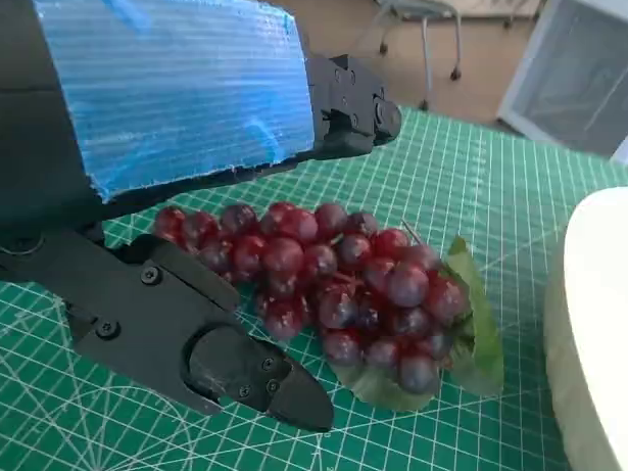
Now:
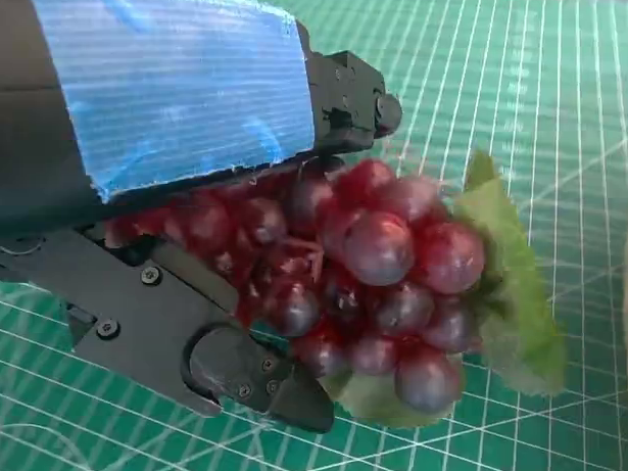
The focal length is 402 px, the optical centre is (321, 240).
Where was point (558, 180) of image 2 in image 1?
[502, 255]
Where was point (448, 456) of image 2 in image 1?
[438, 419]
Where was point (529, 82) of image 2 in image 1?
[483, 188]
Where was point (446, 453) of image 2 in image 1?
[437, 417]
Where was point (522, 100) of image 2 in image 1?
[479, 200]
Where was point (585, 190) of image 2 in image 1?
[519, 264]
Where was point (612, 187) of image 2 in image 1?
[535, 264]
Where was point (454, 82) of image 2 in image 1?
[434, 181]
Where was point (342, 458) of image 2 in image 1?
[370, 417]
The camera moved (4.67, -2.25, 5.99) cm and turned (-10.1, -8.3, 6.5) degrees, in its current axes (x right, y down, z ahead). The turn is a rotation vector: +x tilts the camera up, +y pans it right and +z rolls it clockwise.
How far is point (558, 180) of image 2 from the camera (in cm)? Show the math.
Same point in image 1: (502, 255)
Lens distortion: small
Without the rotation = (502, 255) rotated by (10.1, 8.3, -6.5) degrees = (577, 156)
Shift in y = 156 - 180 = -24 px
Pixels from centre = 156 - 240 = -84 px
Depth = (focal length * move down - pixels from centre * move ahead) / shift = (402 * (-2.25) - (-84) * 5.99) / (-24) = (-904.5 - (-503.16)) / (-24) = -401.34 / (-24) = 16.7 cm
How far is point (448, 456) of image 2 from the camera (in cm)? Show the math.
Same point in image 1: (438, 419)
Lens distortion: small
Without the rotation = (438, 419) rotated by (10.1, 8.3, -6.5) degrees = (511, 330)
Shift in y = 330 - 456 = -126 px
Pixels from centre = 330 - 240 = 90 px
Depth = (focal length * move down - pixels from centre * move ahead) / shift = (402 * (-2.25) - 90 * 5.99) / (-126) = (-904.5 - 539.1) / (-126) = -1443.6 / (-126) = 11.5 cm
